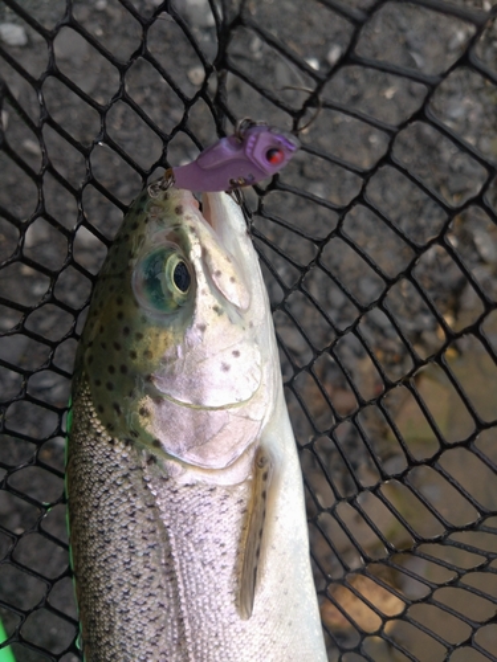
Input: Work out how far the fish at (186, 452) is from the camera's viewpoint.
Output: 22.7 centimeters
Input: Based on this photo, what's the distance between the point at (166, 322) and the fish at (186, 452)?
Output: 3.4 centimeters
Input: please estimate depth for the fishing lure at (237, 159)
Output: 19.2 centimeters
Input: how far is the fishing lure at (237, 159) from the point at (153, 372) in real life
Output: 6.1 centimeters
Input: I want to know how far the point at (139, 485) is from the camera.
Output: 23.3 centimeters
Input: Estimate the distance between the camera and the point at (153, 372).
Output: 22.3 centimeters
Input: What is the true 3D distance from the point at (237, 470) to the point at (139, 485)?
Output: 2.6 centimeters
